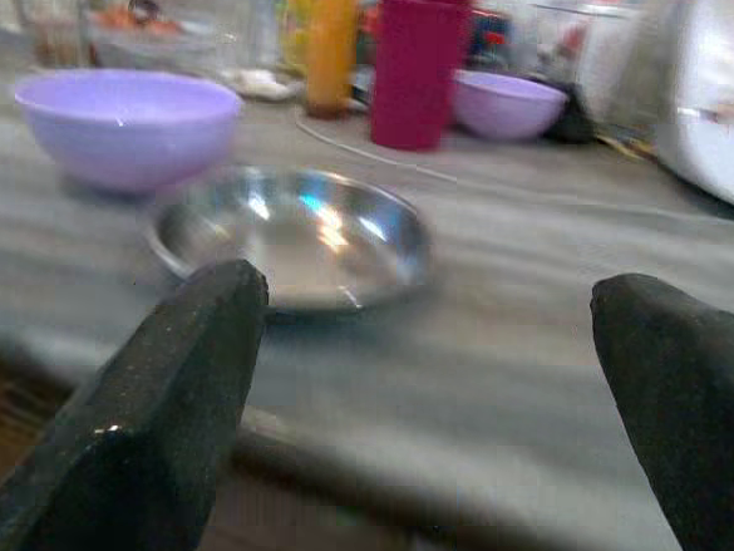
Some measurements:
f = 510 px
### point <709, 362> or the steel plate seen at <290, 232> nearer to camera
point <709, 362>

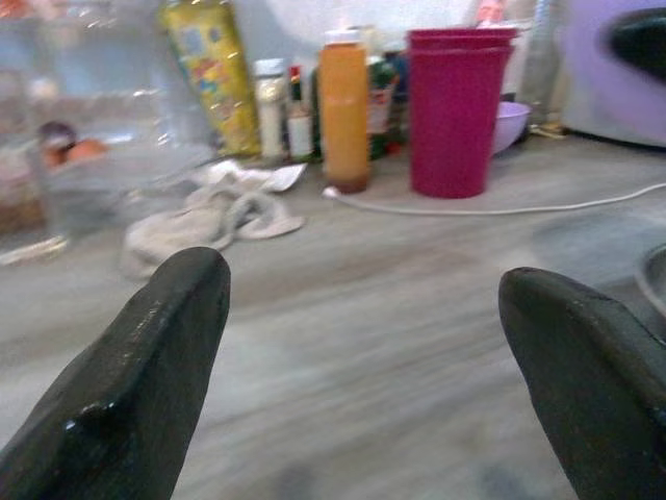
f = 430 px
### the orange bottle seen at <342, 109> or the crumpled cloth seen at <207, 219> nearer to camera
the crumpled cloth

